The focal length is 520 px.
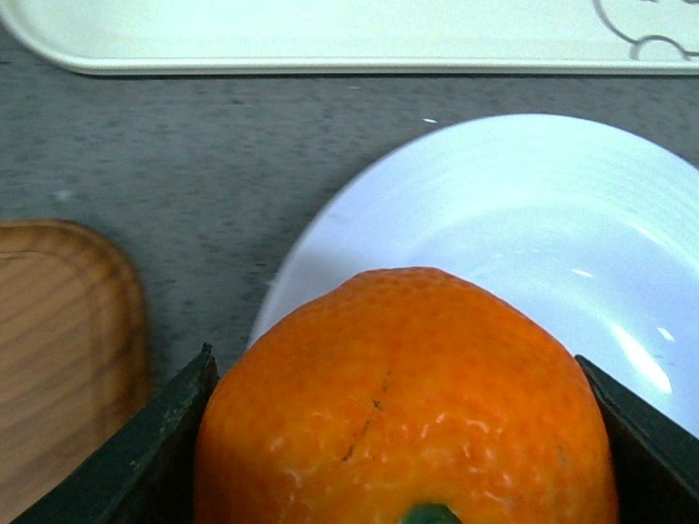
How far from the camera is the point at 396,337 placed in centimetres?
7.4

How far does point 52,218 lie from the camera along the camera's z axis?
0.176m

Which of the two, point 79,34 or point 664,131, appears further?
point 664,131

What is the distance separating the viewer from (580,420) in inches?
2.87

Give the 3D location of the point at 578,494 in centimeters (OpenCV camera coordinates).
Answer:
(3.0, 3.0, 6.7)

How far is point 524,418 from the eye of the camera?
0.222 ft

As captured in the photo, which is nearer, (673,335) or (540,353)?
(540,353)

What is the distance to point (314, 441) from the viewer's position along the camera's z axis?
0.215ft

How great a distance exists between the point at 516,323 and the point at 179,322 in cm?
12.9

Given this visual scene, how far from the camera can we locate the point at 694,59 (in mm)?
254

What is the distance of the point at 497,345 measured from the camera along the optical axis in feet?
0.244

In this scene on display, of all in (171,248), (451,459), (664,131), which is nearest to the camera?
(451,459)

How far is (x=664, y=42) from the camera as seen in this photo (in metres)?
0.253

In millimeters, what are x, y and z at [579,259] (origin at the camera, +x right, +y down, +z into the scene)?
(89, -1, 202)

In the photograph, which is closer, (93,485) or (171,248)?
(93,485)

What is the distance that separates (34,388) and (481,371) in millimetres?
148

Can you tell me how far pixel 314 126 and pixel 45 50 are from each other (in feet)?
0.329

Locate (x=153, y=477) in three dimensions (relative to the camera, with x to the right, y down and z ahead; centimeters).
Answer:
(-2.8, 3.0, 7.1)

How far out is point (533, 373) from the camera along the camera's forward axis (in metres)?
0.073

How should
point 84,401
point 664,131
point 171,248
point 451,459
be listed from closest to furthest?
point 451,459 < point 84,401 < point 171,248 < point 664,131

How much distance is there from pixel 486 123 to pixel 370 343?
0.139 metres

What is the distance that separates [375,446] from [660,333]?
0.592 feet

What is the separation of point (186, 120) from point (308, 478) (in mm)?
166
